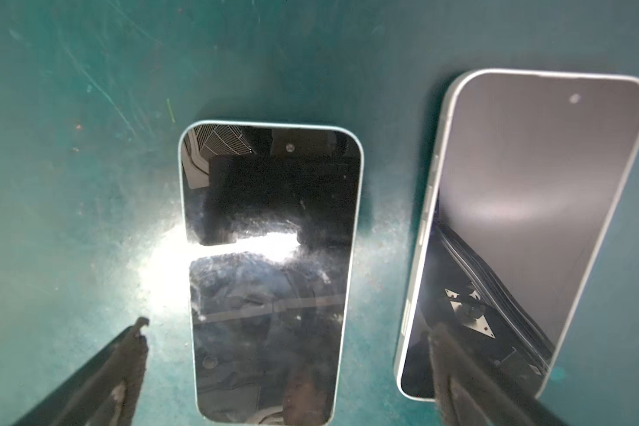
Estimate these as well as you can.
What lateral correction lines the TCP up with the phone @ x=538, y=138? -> Right 9.7 cm.
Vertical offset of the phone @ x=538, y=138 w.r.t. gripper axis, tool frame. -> Up 4.9 cm.
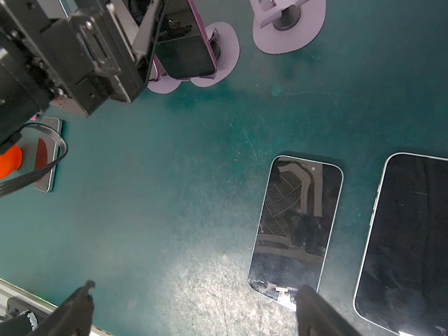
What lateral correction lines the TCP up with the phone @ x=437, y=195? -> Right 20.9 cm.
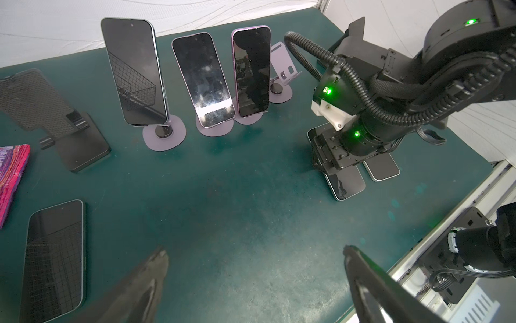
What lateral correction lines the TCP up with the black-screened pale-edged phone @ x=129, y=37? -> Left 18.1 cm.
